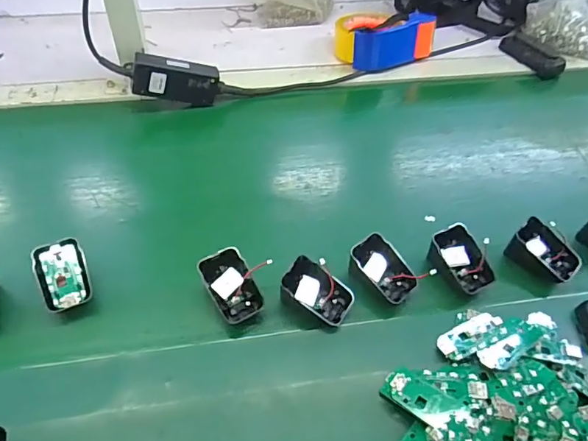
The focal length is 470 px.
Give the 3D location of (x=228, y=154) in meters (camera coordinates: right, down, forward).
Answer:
(-0.103, -0.103, 0.733)

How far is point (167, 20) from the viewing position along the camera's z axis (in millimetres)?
853

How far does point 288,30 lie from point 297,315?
57.0 cm

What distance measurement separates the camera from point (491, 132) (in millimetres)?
665

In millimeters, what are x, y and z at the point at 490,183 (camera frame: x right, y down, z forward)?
(249, -47, 597)

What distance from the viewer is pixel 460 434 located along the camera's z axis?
1.221 feet

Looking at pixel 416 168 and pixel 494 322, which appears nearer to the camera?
pixel 494 322

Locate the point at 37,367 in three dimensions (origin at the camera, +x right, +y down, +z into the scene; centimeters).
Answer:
(-22.8, 13.1, 41.7)

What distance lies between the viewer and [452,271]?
490mm

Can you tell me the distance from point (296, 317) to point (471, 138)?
365mm

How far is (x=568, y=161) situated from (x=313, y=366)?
1.529 ft

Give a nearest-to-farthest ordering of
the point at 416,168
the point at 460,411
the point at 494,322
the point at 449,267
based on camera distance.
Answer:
the point at 460,411, the point at 494,322, the point at 449,267, the point at 416,168

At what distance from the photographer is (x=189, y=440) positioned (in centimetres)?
38.7

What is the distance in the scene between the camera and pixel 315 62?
2.510 ft

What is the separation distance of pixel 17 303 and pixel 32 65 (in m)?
0.456

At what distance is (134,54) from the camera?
0.633 metres

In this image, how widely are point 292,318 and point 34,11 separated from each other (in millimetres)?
779

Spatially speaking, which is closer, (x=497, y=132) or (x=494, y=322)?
(x=494, y=322)

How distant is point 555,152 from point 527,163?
5.6 centimetres

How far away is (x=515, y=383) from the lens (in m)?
0.404

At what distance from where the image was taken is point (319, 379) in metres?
0.416

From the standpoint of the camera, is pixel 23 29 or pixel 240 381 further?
pixel 23 29

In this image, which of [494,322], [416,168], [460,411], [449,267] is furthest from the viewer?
[416,168]
